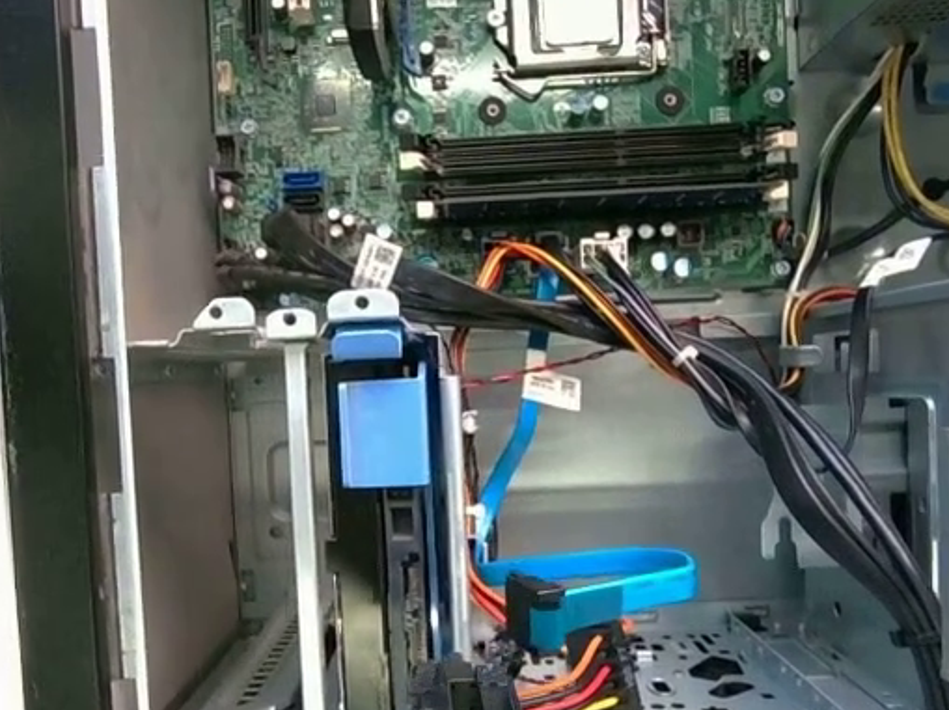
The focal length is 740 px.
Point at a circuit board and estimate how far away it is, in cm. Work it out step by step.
Position in the image: (295, 101)
Edges: (215, 122), (785, 122)
Span in the image = 785 − 215 = 570 px
True span ≈ 24.0 cm
Distance = focal length × true span ÷ span in the image = 740 × 24.0 ÷ 570 = 31.2 cm
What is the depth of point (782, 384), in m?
0.285
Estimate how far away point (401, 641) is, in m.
0.187
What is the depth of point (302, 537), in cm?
18.4
